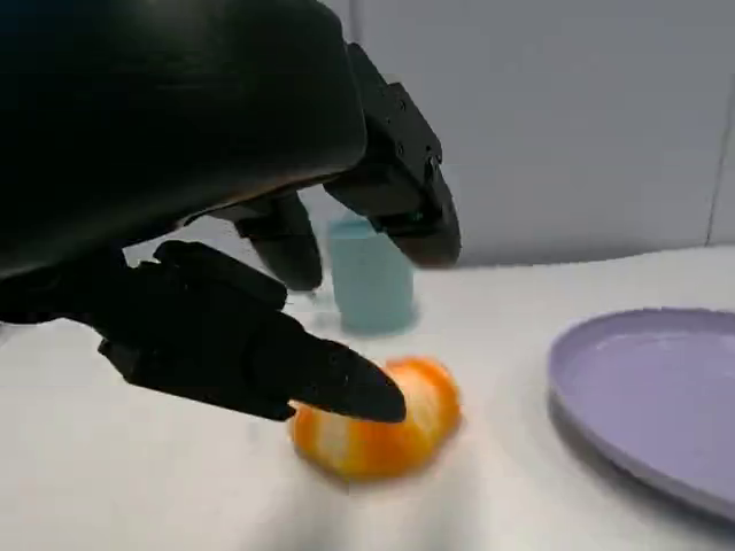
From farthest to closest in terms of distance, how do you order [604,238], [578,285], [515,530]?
[604,238], [578,285], [515,530]

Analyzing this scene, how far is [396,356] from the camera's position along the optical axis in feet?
1.194

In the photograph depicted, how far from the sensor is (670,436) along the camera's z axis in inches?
9.35

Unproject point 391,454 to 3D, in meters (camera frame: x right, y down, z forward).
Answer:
(0.009, 0.091, 0.231)

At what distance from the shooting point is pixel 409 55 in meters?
0.506

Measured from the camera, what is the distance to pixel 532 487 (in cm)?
22.3

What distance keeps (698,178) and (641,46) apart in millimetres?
164

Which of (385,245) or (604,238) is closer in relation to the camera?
(385,245)

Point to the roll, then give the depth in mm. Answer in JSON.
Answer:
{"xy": [385, 449], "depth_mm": 230}

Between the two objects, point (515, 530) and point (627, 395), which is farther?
point (627, 395)

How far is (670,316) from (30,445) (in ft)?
1.507

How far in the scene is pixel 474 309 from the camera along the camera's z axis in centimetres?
43.2

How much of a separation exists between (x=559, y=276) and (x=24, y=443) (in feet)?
1.594

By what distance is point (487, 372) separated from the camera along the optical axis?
326 millimetres

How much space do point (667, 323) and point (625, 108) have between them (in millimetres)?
284

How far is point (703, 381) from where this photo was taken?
0.909ft

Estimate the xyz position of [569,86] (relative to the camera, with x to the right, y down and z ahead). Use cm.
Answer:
(21.6, -21.2, 49.5)

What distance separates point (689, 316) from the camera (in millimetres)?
328
